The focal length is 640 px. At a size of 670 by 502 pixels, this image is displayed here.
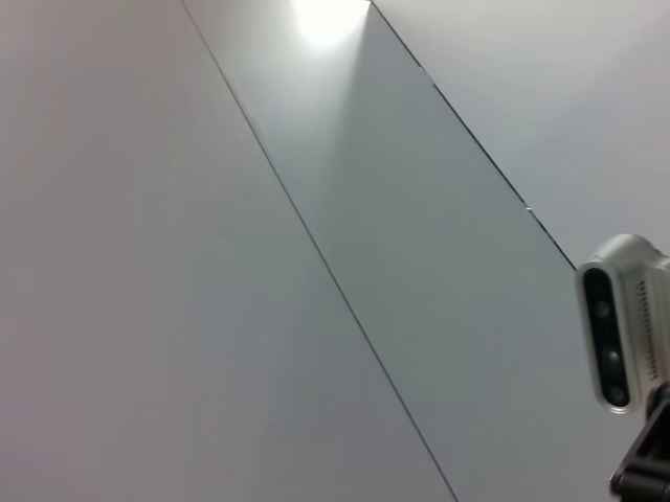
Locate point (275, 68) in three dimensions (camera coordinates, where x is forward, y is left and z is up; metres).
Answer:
(0.776, 0.063, 0.225)

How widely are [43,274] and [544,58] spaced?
0.613 metres

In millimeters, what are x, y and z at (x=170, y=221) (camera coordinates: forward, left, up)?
(599, 148, 31)

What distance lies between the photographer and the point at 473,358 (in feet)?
2.130

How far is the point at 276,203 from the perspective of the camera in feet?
2.165

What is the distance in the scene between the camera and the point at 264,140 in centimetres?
70.3

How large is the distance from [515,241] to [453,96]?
24.2 centimetres

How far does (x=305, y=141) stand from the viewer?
0.728 meters

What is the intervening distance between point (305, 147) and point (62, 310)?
324mm

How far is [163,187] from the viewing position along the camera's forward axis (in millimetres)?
616

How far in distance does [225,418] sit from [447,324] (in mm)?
258

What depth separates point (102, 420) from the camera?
48.2cm

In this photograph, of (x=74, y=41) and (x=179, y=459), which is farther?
(x=74, y=41)

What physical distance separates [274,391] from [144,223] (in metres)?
0.195

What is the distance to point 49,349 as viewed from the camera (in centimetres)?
49.7

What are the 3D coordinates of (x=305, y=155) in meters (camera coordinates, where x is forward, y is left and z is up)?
(0.715, 0.026, 0.111)

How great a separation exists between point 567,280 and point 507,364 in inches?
6.65

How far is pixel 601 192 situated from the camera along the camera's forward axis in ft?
2.488

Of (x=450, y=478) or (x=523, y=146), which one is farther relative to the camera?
(x=523, y=146)

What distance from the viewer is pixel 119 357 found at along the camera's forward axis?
1.681ft
